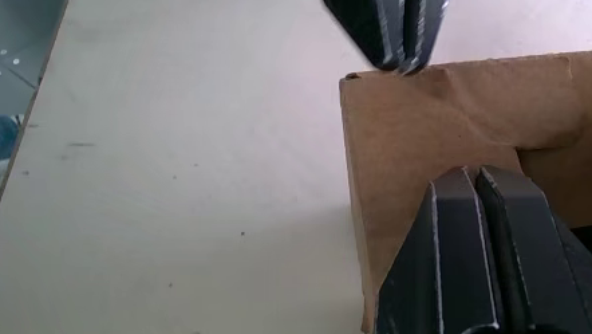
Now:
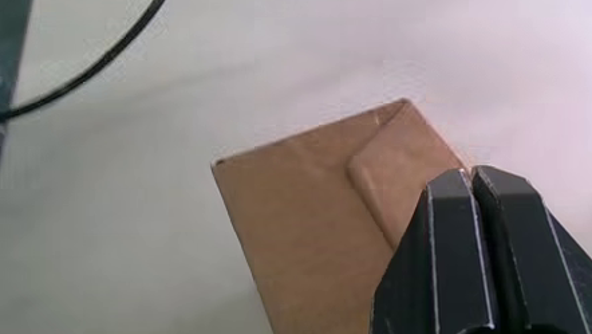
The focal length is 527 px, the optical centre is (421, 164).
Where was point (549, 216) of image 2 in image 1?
on the gripper
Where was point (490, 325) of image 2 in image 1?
on the gripper
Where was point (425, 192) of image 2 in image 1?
on the gripper
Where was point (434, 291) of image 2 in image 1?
on the gripper
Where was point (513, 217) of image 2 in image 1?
on the gripper
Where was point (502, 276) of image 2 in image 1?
on the gripper
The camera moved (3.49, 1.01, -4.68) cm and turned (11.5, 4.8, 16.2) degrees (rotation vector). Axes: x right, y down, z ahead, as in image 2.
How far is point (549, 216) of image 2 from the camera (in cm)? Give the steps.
Same point in image 1: it moves with the camera, so can't triangulate
Depth by eye ≈ 7.4 cm
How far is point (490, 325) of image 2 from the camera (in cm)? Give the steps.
Same point in image 1: it moves with the camera, so can't triangulate
Depth by eye ≈ 6.0 cm
